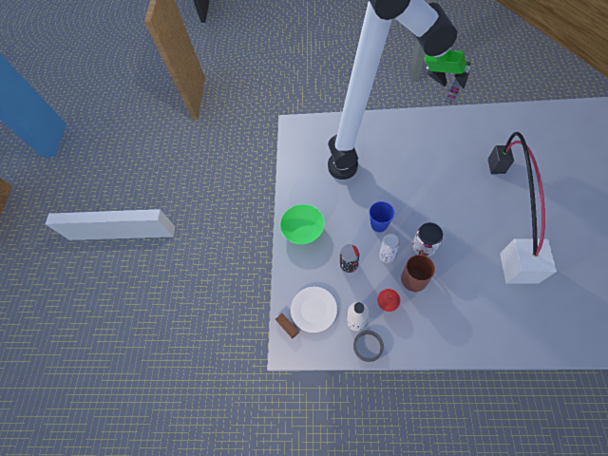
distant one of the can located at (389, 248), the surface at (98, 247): The surface at (98, 247)
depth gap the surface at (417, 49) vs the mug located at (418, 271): 4.1 ft
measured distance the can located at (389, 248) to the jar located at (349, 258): 0.4 ft
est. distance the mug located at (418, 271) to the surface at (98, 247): 6.5 ft
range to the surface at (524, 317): 4.0 ft
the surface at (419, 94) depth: 8.9 ft
